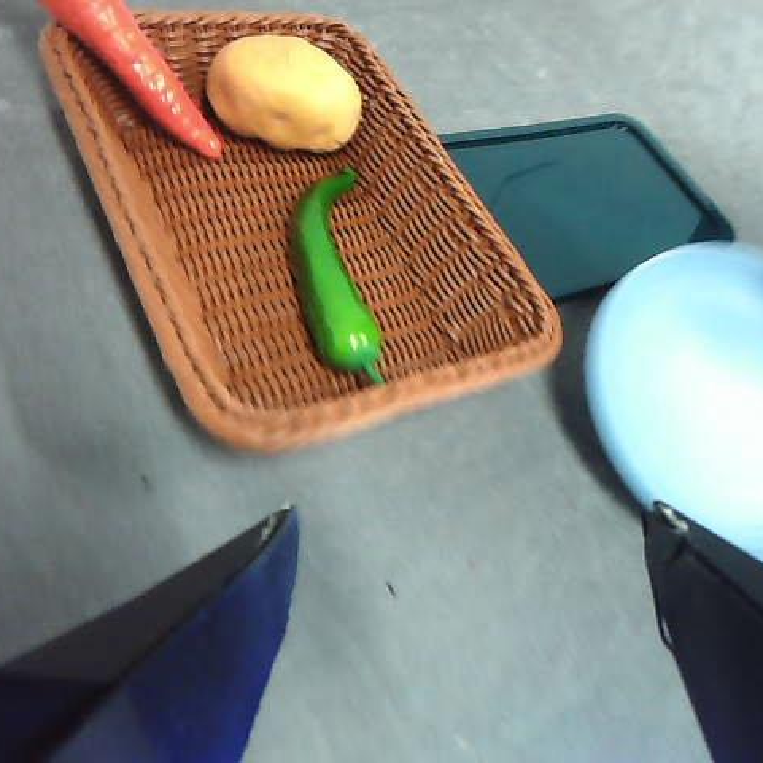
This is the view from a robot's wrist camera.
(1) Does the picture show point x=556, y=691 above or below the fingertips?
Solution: Point x=556, y=691 appears below the fingertips in the picture.
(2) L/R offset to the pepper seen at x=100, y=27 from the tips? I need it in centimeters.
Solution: It comes to 19.6 cm to the left.
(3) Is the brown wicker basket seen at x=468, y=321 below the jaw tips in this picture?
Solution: No.
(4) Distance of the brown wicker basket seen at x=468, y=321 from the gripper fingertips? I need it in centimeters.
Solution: Something like 29.0 cm.
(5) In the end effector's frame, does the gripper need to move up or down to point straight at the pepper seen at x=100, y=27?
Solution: To aim directly at the pepper seen at x=100, y=27, the end effector must shift, in its own frame, up.
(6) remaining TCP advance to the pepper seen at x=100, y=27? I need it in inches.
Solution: Close to 12.1 in.
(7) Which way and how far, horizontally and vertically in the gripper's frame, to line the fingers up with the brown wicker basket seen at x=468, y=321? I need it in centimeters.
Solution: Move the gripper 0.4 cm to the left and 4.1 cm down.
